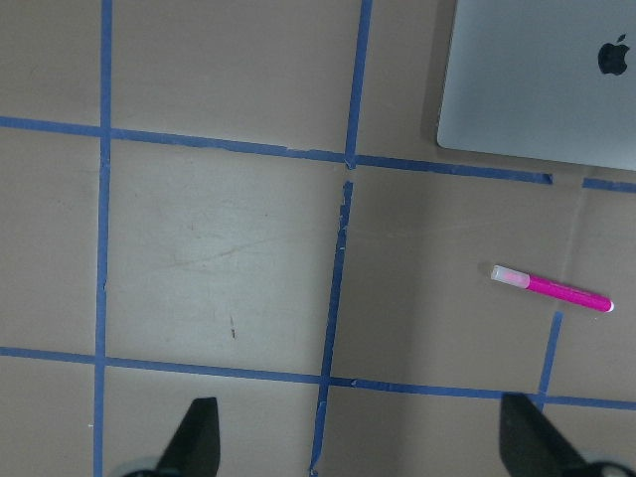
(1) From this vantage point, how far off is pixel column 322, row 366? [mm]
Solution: Looks like 501mm.
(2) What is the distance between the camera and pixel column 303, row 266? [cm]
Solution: Around 48.0cm.
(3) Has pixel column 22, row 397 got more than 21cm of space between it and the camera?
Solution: yep
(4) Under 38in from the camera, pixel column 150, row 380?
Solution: yep
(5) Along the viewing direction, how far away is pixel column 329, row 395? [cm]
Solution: The depth is 50.8cm.
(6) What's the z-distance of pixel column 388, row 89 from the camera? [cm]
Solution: Maybe 44.7cm.
